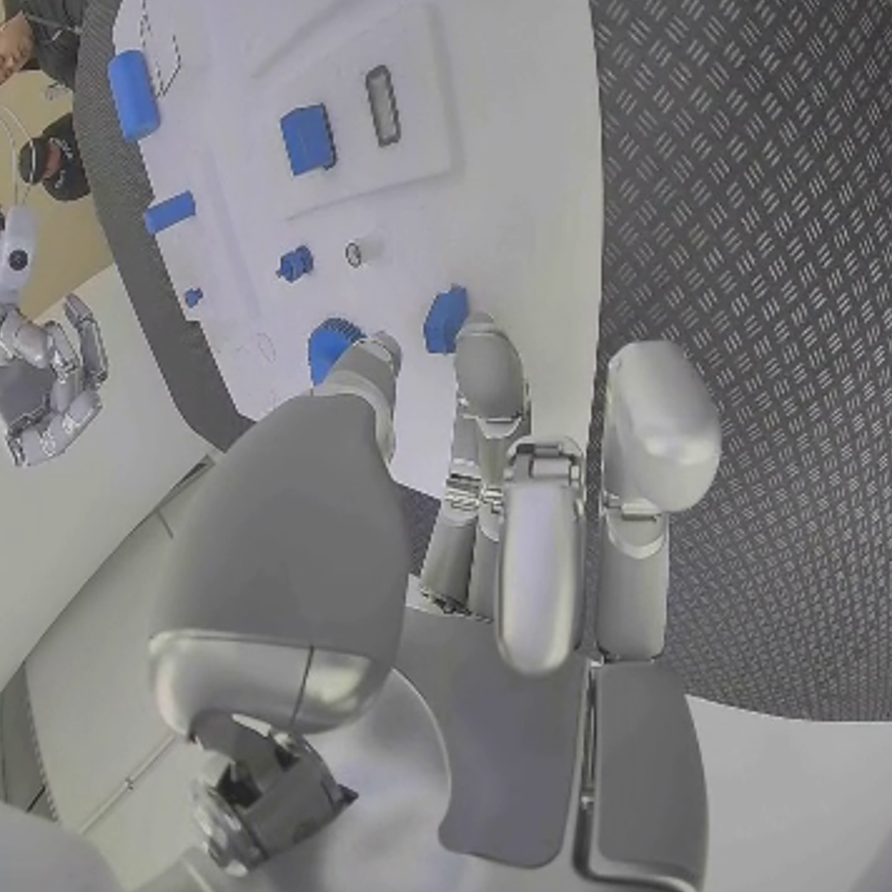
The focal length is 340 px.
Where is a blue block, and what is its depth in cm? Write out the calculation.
Pixel: (306, 131)
Endpoints: (300, 108), (315, 168)
Apparent span = √((315 − 300)² + (168 − 108)²) = 62 px
Actual span ≈ 2.3 cm
Depth = focal length × actual span / apparent span = 340 × 2.3 / 62 = 12.6 cm
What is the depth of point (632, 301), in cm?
10.7
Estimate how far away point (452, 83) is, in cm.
9.6
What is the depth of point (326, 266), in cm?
18.4
